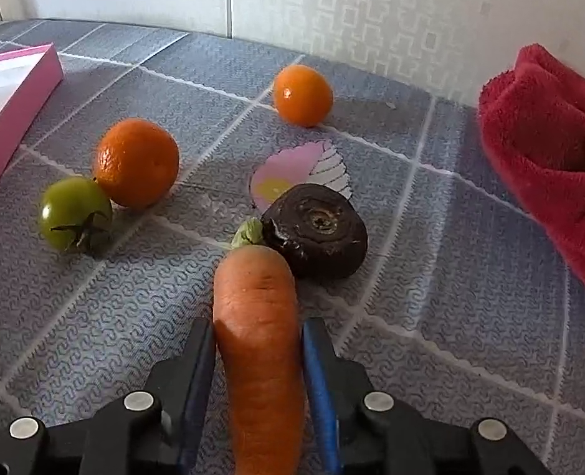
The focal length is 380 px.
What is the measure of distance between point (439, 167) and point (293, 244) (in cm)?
11.5

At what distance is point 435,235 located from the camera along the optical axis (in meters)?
0.178

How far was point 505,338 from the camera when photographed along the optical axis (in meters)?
0.147

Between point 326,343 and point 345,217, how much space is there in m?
0.060

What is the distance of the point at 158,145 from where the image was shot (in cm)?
15.6

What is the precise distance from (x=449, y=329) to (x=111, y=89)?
0.252m

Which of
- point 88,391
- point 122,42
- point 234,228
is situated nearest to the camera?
point 88,391

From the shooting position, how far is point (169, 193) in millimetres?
180

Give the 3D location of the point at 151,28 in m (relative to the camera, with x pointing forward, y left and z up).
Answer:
(0.295, 0.126, 0.192)

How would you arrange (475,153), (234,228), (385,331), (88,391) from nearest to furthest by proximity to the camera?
(88,391) < (385,331) < (234,228) < (475,153)

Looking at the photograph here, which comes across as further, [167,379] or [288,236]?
[288,236]

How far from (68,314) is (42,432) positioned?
0.087 meters

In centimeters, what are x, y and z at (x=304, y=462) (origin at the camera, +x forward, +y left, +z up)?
(11.4, -0.6, -7.6)

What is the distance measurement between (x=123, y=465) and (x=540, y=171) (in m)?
0.192

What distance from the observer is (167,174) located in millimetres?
163

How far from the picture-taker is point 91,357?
0.418 ft

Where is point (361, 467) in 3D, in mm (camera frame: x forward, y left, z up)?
(67, -15, -47)

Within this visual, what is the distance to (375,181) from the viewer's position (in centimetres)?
19.6

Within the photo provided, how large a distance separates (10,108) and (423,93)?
0.919ft

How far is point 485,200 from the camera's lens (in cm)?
19.6

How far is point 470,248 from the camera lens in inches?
6.88

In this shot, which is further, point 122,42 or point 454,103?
point 122,42

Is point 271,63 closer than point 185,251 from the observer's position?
No
